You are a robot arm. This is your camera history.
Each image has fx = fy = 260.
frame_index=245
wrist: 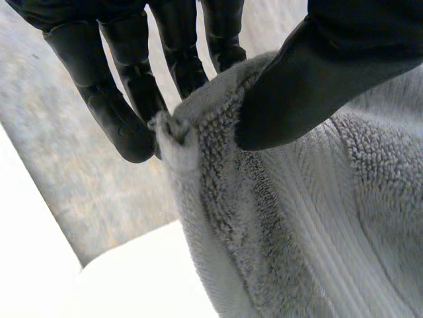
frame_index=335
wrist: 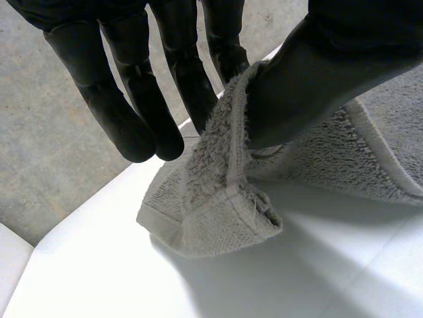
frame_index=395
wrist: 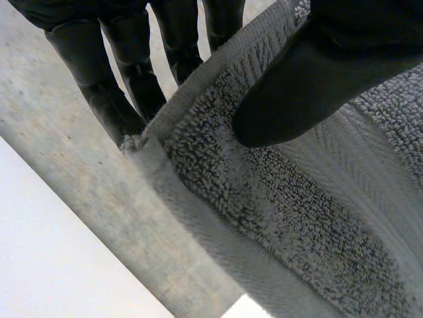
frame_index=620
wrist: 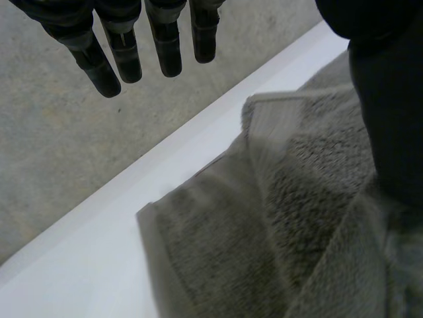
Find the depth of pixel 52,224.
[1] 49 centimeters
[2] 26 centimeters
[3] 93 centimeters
[1]
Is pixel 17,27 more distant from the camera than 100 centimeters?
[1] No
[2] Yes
[1]
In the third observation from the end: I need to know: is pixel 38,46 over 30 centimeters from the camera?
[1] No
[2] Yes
[2]
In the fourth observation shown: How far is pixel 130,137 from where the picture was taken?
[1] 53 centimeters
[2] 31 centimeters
[1]
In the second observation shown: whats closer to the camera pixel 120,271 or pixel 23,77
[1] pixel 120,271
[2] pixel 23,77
[1]
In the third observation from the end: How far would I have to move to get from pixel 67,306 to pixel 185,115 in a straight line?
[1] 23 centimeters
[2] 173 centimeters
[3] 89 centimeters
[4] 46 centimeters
[4]
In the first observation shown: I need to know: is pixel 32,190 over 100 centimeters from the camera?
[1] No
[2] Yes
[1]
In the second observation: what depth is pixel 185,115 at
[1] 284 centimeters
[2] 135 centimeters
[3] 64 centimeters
[3]
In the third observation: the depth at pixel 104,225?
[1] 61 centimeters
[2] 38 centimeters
[1]
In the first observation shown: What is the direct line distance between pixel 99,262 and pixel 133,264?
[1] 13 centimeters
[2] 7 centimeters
[1]
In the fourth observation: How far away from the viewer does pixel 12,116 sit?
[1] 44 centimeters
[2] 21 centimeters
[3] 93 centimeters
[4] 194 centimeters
[1]
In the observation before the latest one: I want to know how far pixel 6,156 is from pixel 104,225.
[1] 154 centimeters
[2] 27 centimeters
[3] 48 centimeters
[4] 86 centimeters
[2]
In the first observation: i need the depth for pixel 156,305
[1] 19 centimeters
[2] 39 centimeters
[2]
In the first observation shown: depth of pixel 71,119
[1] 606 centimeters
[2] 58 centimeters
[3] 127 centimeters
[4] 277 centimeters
[2]
